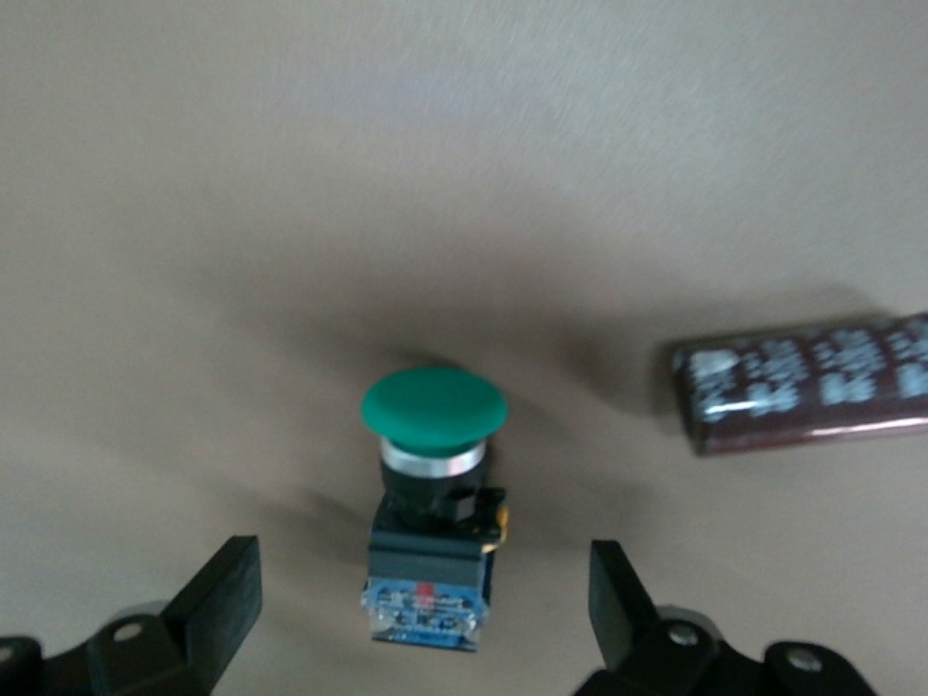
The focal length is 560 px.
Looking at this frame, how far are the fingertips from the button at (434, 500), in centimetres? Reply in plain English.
Distance from the claw tips to the button at (434, 500) is estimated at 2.5 centimeters.

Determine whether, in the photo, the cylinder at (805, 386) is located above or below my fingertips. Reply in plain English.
The cylinder at (805, 386) appears above the fingertips in the photo.

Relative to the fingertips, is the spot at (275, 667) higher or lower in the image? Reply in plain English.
In the image, the spot at (275, 667) appears lower than the fingertips.

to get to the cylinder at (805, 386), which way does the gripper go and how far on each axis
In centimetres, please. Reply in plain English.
I can touch the cylinder at (805, 386) with my fingertips by moving 8.8 centimeters right, 5.5 centimeters up and 3.1 centimeters back.

